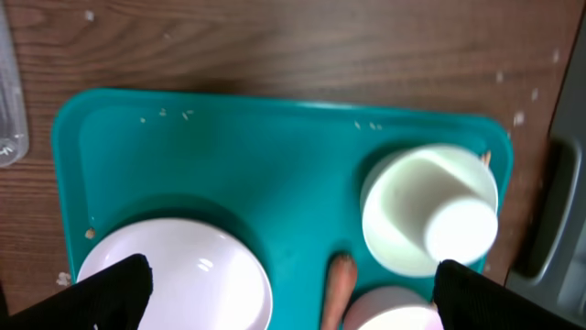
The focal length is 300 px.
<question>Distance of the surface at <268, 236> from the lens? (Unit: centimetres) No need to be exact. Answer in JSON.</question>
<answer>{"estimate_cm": 30}</answer>
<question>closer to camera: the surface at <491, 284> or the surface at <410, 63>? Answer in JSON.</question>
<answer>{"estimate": "surface at <491, 284>"}</answer>
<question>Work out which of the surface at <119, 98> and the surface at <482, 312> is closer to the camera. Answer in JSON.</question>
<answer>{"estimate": "surface at <482, 312>"}</answer>
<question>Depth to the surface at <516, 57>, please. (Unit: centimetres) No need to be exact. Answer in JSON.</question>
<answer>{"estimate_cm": 27}</answer>
